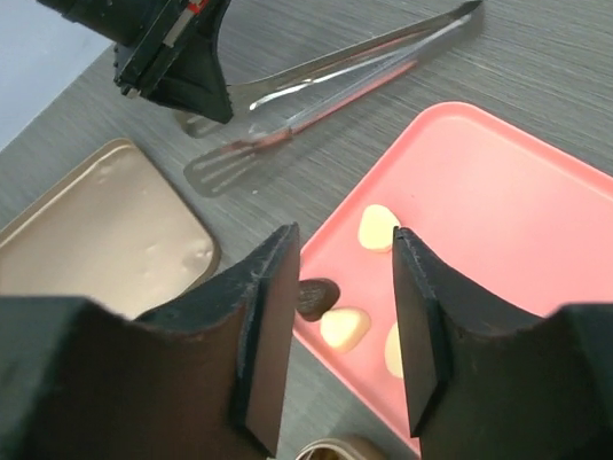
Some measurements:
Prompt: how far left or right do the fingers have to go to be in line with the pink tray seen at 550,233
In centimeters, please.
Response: Around 13.9 centimeters to the right.

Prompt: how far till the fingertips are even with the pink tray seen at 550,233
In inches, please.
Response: I'd say 3.5 inches.

